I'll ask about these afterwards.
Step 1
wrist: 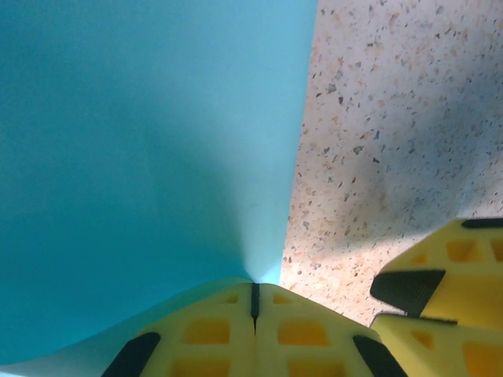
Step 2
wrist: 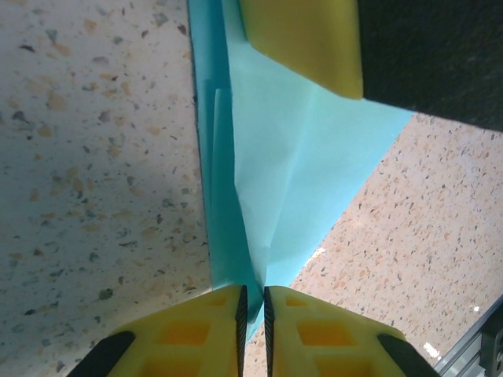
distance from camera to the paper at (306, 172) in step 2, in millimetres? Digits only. 103
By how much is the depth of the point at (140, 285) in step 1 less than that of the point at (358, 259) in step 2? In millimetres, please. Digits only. 51
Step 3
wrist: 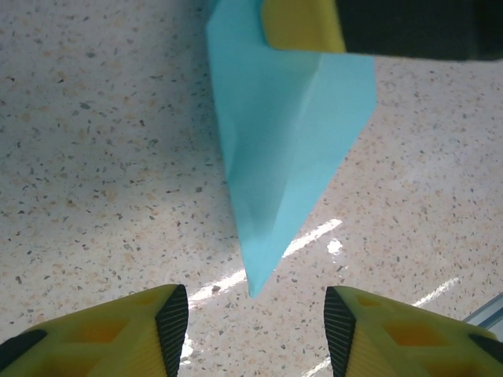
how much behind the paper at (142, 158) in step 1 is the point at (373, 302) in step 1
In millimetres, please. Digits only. 81
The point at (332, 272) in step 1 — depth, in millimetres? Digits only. 130
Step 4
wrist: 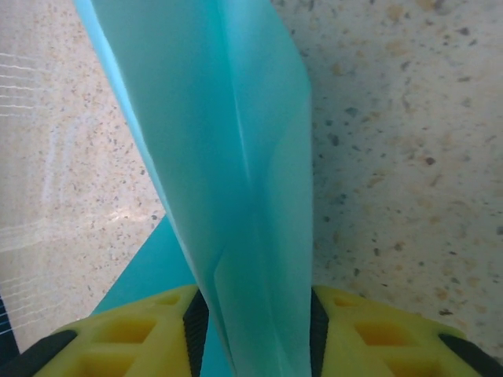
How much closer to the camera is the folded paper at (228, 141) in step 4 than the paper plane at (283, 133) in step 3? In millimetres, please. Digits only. 42
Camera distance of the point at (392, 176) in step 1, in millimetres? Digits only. 125
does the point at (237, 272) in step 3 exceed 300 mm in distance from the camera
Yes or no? no
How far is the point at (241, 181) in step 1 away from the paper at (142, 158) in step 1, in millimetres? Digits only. 29
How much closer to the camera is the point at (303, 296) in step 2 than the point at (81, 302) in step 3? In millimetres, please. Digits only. 87
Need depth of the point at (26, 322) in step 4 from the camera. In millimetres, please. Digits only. 454
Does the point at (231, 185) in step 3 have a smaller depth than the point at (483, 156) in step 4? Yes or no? no
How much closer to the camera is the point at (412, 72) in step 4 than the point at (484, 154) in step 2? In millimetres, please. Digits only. 92
